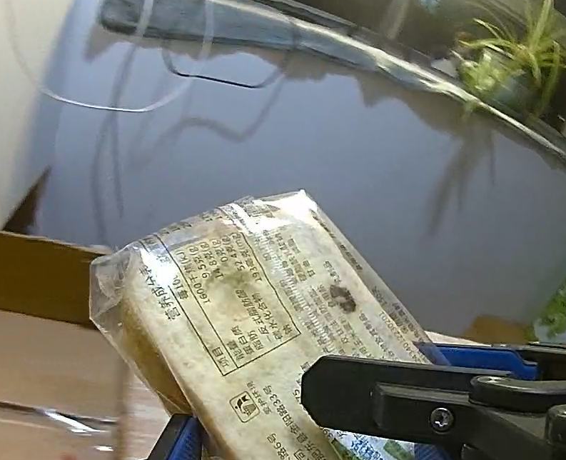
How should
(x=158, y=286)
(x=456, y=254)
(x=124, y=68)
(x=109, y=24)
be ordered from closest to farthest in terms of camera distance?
(x=158, y=286) < (x=109, y=24) < (x=124, y=68) < (x=456, y=254)

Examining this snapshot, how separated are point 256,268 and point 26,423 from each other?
17.7 cm

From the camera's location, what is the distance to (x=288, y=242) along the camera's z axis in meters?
0.150

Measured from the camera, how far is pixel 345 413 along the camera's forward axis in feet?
0.319

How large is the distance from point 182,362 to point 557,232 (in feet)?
3.172

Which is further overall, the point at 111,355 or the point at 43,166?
the point at 43,166

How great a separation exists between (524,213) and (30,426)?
2.935 ft

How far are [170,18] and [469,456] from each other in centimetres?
64.9

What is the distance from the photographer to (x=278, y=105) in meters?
0.677

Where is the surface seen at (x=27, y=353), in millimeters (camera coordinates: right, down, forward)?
(-165, 71, 239)

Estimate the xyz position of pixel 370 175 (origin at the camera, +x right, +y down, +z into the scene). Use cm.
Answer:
(14.8, -9.7, 75.0)

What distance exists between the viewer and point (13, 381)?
218 mm

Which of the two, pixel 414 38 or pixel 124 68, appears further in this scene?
pixel 414 38

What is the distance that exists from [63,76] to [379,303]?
0.652 metres

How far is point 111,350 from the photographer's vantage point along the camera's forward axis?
0.265 metres

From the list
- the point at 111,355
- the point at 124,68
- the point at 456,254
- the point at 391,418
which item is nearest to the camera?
the point at 391,418

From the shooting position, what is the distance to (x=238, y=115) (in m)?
0.678

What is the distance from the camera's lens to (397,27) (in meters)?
1.305

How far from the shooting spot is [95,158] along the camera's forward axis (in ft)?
2.262

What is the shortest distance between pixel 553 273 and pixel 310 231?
0.979 meters

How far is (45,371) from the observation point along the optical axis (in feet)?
0.766

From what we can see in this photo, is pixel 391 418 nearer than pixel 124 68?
Yes

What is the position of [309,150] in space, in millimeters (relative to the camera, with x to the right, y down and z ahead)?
(42, -132, 720)
